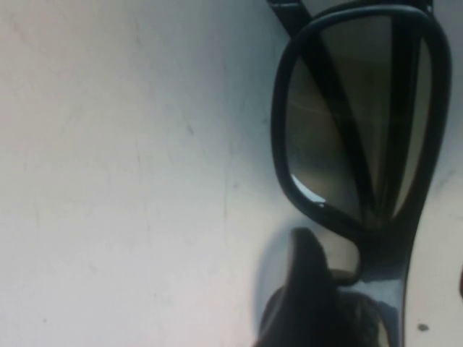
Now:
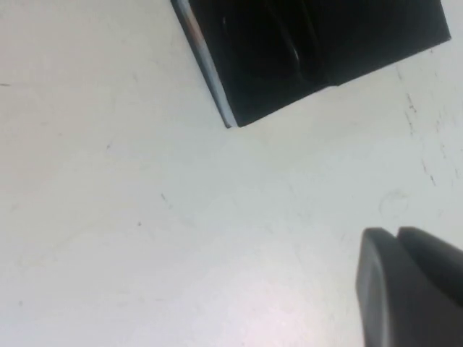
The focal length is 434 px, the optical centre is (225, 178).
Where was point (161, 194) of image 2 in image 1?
out of view
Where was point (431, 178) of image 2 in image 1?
out of view
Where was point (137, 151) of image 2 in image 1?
out of view
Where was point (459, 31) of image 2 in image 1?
out of view
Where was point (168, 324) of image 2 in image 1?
out of view
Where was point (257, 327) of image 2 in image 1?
[89, 286]
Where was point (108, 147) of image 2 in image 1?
out of view
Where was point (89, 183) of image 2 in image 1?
out of view
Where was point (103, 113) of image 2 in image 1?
out of view
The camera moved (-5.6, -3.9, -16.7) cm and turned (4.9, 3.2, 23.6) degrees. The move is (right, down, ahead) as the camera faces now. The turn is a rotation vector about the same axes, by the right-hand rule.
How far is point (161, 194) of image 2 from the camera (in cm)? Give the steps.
Match in image 1: out of view, so can't triangulate
Depth by eye ~ 28.2 cm
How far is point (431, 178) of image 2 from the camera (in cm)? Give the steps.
Match in image 1: out of view, so can't triangulate
Depth by eye ~ 31.6 cm
